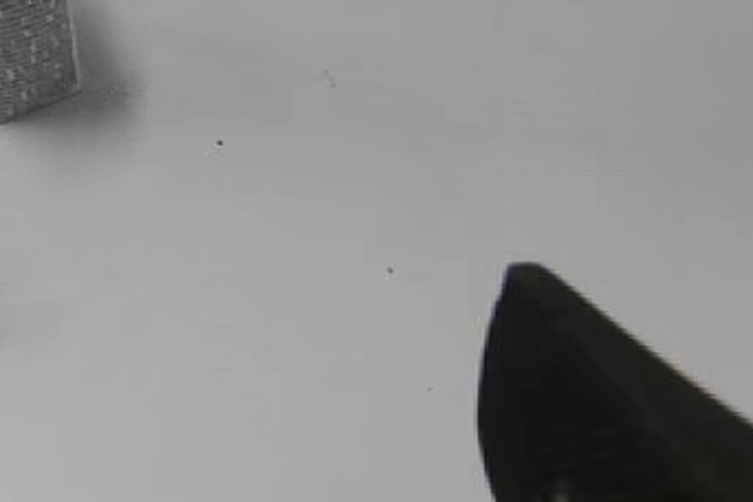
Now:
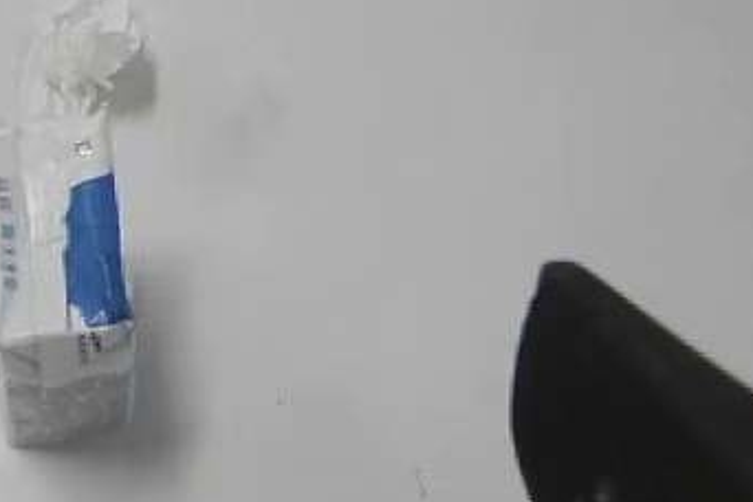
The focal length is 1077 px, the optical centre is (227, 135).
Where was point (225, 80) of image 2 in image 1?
out of view
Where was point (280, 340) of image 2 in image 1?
[190, 11]
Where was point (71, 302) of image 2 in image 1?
out of view
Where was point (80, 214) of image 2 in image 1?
out of view
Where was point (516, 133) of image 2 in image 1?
out of view
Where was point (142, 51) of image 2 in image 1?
out of view
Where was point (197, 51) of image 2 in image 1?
out of view
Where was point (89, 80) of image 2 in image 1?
out of view
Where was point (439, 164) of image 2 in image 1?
out of view
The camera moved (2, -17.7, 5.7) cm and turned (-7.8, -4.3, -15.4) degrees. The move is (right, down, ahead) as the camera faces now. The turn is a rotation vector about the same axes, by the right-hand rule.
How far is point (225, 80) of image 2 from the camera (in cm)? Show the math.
Match in image 1: out of view, so can't triangulate
Depth ≈ 42.0 cm
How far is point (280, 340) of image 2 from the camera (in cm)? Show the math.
Match in image 1: (190, 11)
Lens distortion: small
With the camera's turn undone = (190, 11) rotated by (7.8, 4.3, 15.4) degrees = (325, -134)
Parallax in y = -134 - 340 = -474 px
Pixels from centre = -134 - 135 = -269 px
Depth = (focal length · move down - pixels from centre · move ahead) / parallax = (1077 · (-17.7) - (-269) · 5.7) / (-474) = (-19062.9 - (-1533.3)) / (-474) = -17529.6 / (-474) = 37.0 cm
